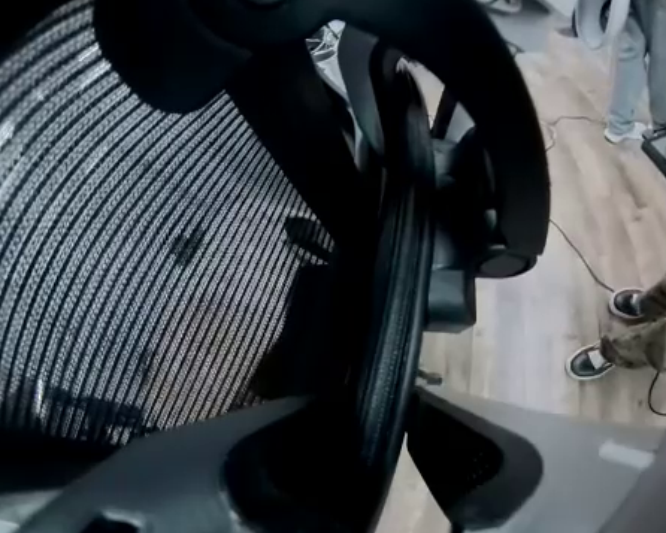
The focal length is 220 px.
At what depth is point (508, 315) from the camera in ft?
2.17

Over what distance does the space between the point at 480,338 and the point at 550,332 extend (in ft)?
0.85

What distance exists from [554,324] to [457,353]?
378 mm

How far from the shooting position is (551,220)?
2.177 feet

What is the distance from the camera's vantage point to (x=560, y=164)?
2.286 feet

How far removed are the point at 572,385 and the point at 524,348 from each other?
0.696 feet

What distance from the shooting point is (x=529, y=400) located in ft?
1.61

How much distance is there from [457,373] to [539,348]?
315 millimetres

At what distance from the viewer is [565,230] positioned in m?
0.61

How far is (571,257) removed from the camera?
1.857ft

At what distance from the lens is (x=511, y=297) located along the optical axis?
0.68 meters

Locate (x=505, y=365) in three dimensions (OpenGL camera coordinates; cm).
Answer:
(59.2, -34.8, -60.0)

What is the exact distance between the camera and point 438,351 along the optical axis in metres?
0.79

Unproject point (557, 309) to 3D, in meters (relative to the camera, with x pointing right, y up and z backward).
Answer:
(0.782, -0.147, -0.545)

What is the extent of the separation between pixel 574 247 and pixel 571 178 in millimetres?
375

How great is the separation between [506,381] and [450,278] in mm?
752

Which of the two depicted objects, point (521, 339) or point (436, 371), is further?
point (436, 371)

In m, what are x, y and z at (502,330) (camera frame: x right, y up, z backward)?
(0.611, -0.235, -0.657)

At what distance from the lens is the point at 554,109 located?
0.77 m
